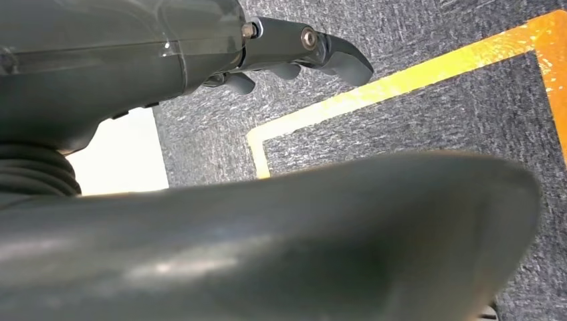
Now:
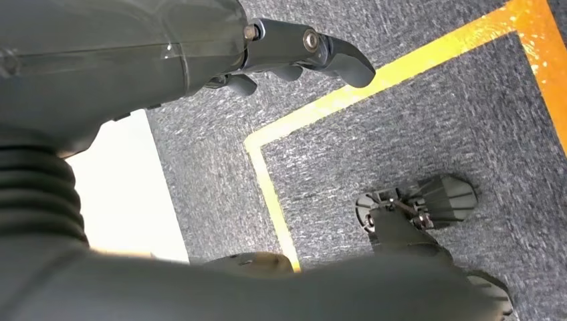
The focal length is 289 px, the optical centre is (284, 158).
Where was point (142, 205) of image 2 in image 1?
[139, 189]
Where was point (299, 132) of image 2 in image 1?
[302, 131]
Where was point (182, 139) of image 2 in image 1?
[184, 126]
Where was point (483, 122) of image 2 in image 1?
[490, 140]
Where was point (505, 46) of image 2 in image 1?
[522, 65]
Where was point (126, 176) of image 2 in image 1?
[125, 159]
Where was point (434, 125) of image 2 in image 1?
[441, 138]
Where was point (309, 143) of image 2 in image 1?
[312, 143]
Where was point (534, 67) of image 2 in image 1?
[549, 89]
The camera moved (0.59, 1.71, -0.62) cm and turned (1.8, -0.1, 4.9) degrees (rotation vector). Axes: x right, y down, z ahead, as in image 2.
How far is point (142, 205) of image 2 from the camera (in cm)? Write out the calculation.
In image 1: (139, 189)
Lens distortion: small
Without the rotation = (139, 189) rotated by (-1.8, 0.1, -4.9) degrees = (143, 210)
Shift in y = 210 - 205 = 5 px, too small to triangulate
Depth: about 109.5 cm
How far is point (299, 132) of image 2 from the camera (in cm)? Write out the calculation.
In image 1: (302, 131)
Lens distortion: small
Without the rotation = (302, 131) rotated by (-1.8, 0.1, -4.9) degrees = (300, 139)
Shift in y = 139 - 132 = 7 px, too small to triangulate
Depth: about 72.5 cm
